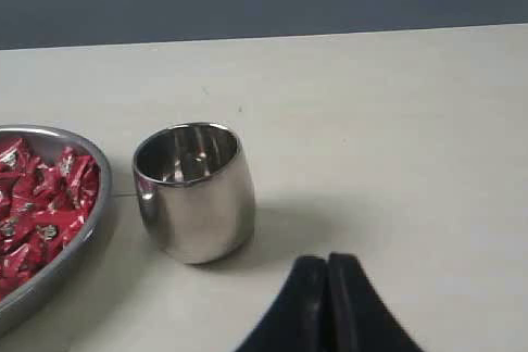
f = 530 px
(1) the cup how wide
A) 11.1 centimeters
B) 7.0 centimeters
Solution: B
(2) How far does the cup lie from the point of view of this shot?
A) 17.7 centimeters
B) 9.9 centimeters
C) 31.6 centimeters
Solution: C
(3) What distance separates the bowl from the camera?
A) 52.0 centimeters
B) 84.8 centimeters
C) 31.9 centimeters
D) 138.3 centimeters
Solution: C
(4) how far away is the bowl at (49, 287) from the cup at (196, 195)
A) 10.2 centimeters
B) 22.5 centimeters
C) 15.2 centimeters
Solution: A
